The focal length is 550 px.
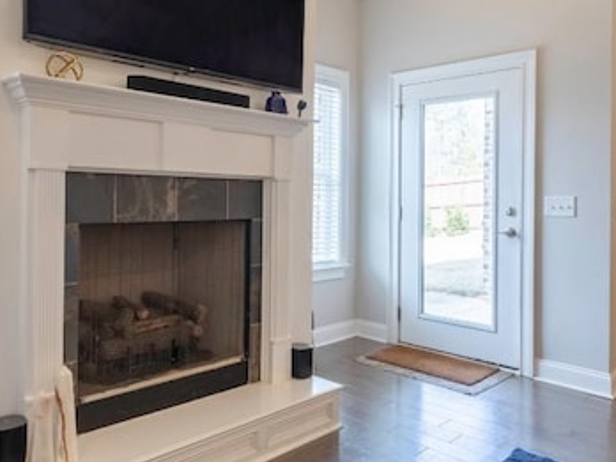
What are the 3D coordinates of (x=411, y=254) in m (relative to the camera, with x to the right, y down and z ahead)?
(0.78, 0.16, 4.40)

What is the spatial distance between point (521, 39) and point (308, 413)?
2.77 meters

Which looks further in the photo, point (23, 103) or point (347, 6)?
point (347, 6)

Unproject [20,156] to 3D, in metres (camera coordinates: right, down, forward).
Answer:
(-1.07, -0.28, 1.95)

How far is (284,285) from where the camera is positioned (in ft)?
9.61

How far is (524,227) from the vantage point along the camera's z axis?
151 inches

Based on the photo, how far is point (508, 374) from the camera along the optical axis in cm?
387

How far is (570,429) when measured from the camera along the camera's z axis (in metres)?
3.05

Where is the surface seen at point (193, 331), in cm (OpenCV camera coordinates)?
(-59, 51, 283)

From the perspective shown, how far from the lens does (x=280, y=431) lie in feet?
8.54

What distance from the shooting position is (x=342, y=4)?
4.44m

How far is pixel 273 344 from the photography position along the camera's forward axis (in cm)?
290

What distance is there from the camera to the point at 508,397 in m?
3.47

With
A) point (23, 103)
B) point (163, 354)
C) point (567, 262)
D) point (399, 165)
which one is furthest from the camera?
point (399, 165)

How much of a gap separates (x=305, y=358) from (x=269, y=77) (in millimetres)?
1466

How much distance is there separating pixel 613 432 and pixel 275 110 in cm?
236

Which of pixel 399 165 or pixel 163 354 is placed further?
pixel 399 165

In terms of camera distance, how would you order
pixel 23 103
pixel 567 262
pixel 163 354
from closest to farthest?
1. pixel 23 103
2. pixel 163 354
3. pixel 567 262

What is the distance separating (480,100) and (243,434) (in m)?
2.80

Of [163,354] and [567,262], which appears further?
[567,262]

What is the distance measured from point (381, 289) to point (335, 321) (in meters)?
0.45

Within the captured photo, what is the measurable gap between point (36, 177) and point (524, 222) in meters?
3.07

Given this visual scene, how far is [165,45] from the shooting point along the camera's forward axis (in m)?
2.30
